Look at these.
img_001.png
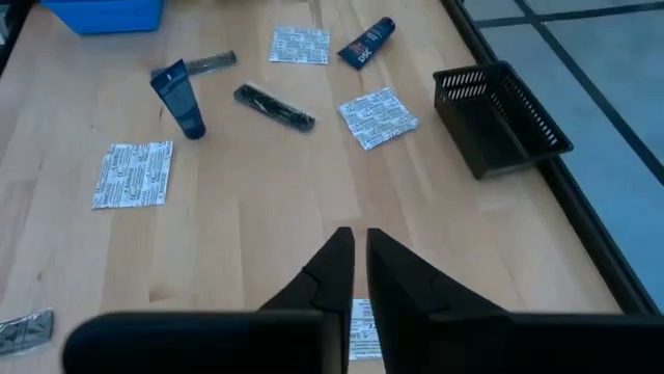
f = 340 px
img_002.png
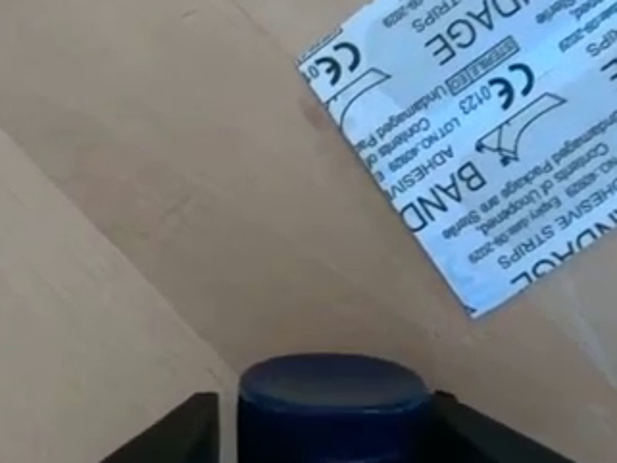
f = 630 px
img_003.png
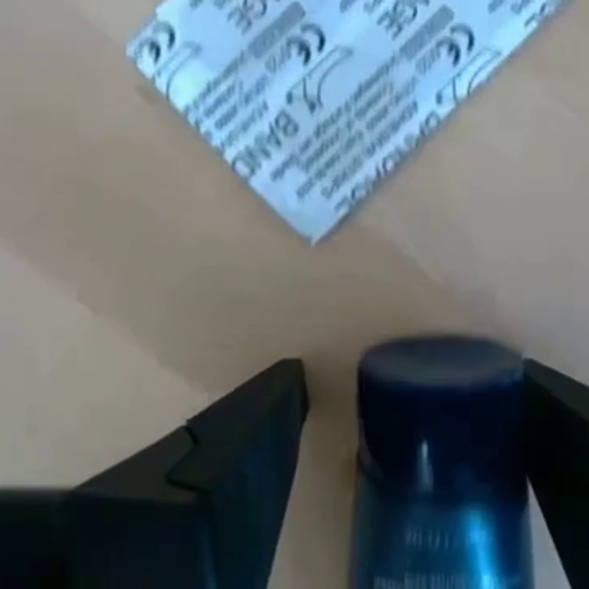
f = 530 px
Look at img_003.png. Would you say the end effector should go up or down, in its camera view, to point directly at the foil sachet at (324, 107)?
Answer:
Up.
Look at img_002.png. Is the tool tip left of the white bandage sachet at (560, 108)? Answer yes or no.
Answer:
Yes.
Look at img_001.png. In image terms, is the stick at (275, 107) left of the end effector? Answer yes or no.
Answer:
Yes.
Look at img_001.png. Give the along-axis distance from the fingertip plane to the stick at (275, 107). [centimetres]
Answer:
About 38.1 cm.
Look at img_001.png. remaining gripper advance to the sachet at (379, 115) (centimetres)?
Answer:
About 37.8 cm.
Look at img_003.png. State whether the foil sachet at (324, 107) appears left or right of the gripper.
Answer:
Left.
